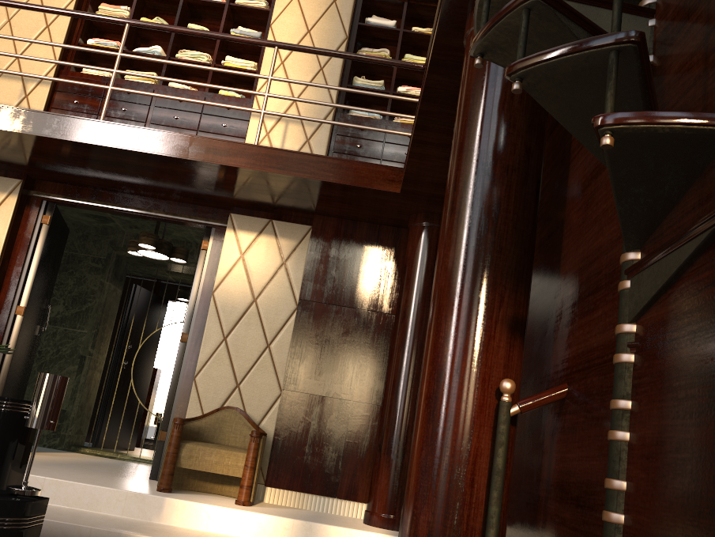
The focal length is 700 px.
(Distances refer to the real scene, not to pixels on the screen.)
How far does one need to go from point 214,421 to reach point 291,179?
160cm

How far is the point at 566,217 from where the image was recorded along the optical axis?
7.35 ft

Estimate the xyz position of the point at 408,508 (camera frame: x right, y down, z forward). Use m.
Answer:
(0.15, 0.69, 2.02)

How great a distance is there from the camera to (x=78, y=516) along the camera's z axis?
3501 mm

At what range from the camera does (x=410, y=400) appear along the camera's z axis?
13.7 feet

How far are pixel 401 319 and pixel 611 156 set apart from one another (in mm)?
3060

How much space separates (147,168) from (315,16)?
1.84 metres

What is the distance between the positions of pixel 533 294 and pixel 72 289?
507 cm

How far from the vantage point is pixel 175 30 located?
449 cm

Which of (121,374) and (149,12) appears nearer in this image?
(149,12)

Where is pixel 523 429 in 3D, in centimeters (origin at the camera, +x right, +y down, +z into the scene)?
(56, 54, 235)

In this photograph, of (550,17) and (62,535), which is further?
(62,535)

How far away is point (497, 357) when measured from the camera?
6.73ft

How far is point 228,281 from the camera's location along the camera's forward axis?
4816mm

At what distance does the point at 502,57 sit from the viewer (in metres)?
1.69

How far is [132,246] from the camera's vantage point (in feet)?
19.0

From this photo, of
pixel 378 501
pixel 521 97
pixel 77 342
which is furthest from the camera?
pixel 77 342

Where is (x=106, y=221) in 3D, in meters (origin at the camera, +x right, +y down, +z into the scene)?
(-2.26, -0.43, 6.29)

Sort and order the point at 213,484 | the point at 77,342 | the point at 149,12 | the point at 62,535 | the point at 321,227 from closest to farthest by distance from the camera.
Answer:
the point at 62,535
the point at 213,484
the point at 321,227
the point at 149,12
the point at 77,342

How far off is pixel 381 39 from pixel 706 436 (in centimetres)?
497

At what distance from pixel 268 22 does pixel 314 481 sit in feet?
11.3

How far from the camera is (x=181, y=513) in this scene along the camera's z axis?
12.3 feet

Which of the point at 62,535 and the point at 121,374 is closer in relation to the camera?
the point at 62,535
